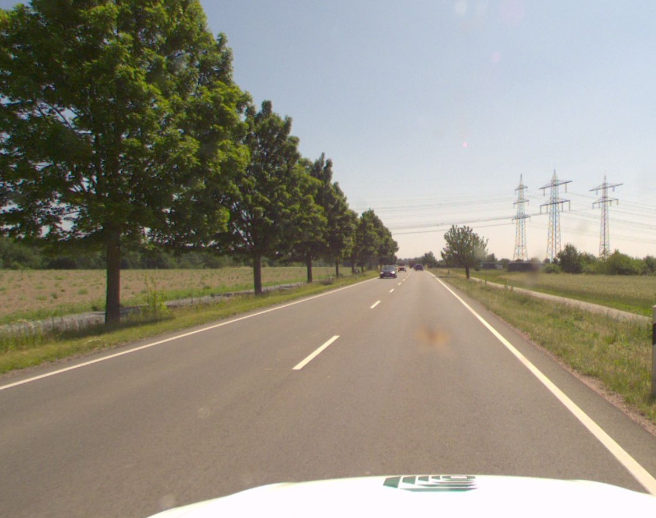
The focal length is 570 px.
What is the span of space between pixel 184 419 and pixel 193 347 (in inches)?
219

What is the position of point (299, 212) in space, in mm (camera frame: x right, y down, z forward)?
(-1488, -2819, 35969)

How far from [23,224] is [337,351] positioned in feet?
37.3

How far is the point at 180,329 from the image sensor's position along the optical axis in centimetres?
1515

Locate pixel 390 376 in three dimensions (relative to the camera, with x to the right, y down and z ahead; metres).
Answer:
(0.90, 1.60, 7.70)

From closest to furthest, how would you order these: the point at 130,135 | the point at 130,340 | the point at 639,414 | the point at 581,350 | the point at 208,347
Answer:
the point at 639,414 → the point at 581,350 → the point at 208,347 → the point at 130,340 → the point at 130,135

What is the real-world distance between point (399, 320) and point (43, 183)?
1066 centimetres

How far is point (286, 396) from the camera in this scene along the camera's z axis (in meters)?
6.88

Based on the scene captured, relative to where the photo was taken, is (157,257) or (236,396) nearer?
(236,396)

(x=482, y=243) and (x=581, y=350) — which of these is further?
(x=482, y=243)

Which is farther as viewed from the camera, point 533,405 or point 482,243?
point 482,243

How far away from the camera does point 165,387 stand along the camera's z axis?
25.2 feet

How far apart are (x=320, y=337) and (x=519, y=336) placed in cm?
423

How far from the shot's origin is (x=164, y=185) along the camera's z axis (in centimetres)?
1584

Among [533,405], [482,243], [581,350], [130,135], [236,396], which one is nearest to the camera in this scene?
[533,405]

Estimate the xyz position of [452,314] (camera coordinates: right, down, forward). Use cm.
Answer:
(395, 169, 1713)

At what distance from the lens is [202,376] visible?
8.27 m

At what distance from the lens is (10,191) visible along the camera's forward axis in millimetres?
17334

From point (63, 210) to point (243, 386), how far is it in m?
12.7

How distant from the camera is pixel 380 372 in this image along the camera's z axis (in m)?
8.07

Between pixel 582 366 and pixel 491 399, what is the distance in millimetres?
2308

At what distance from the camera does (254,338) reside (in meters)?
12.5

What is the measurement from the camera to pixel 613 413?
5.35m
